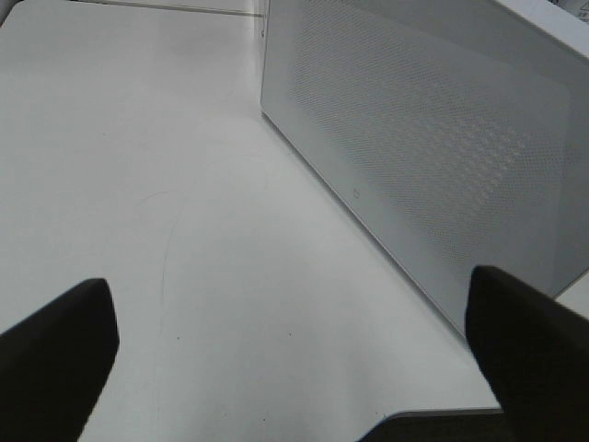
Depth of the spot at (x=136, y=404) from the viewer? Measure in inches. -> 13.1 in.
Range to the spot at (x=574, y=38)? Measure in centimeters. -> 22.9 cm.
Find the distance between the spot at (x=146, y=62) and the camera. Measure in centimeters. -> 59.1 cm.
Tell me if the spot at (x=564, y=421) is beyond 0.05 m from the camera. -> Yes.
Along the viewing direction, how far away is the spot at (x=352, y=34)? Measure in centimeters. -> 35.4 cm.
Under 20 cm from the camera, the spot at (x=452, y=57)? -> No.
